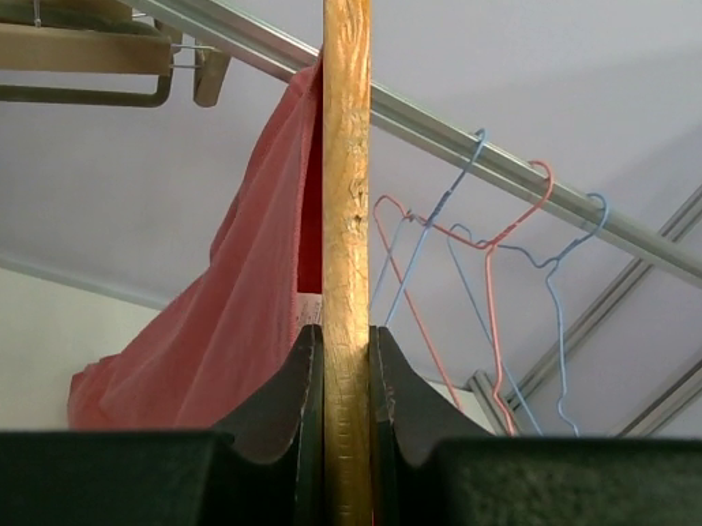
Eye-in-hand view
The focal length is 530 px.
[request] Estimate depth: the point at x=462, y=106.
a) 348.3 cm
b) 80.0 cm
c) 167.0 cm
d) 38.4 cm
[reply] b) 80.0 cm
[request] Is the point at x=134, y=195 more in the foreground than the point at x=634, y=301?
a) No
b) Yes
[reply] b) Yes
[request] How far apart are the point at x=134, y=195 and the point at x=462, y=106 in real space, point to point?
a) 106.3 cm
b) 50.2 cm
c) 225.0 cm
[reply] b) 50.2 cm
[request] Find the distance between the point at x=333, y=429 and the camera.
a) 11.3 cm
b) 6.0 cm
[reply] a) 11.3 cm
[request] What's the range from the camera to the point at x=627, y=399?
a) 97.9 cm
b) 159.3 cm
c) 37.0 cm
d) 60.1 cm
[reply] a) 97.9 cm
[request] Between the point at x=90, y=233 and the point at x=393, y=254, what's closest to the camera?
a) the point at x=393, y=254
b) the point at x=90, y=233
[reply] b) the point at x=90, y=233
